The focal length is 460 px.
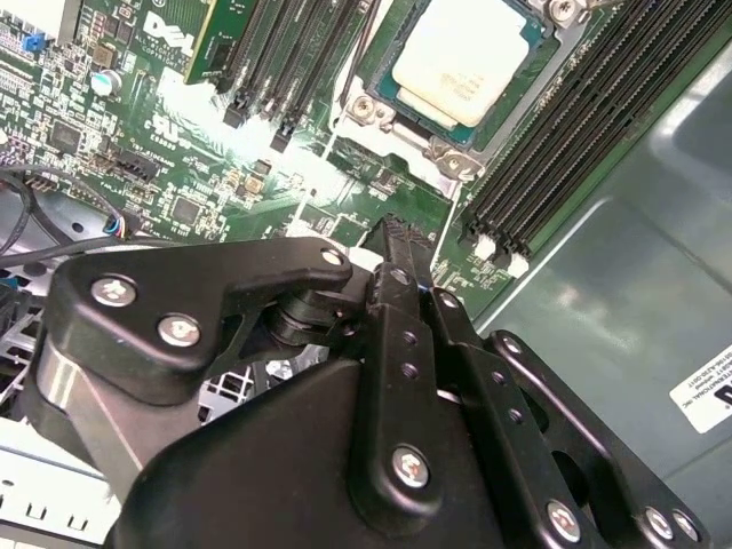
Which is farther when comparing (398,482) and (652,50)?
(652,50)

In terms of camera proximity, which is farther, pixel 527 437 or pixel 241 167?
pixel 241 167

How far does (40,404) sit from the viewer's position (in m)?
0.074

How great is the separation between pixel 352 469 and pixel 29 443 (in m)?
0.195

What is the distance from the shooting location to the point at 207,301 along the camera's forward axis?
7.8 centimetres

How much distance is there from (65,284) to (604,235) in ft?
0.661

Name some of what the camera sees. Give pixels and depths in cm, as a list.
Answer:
- chip [468,57]: 17.5 cm

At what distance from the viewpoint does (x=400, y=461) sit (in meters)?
0.063

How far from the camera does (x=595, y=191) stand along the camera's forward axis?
0.696ft

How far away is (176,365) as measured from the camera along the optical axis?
0.212ft

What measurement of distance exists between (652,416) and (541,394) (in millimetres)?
65

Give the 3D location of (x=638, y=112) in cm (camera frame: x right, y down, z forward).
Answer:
(11.8, -6.9, 19.2)

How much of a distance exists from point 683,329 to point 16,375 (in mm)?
270

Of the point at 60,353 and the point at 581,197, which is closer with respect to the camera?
the point at 60,353

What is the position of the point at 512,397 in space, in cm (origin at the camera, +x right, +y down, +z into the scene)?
(3.0, 2.5, 9.0)

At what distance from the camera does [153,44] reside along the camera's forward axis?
179 millimetres

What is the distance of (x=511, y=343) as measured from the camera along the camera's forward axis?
0.397ft

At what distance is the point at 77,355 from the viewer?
6.6 cm
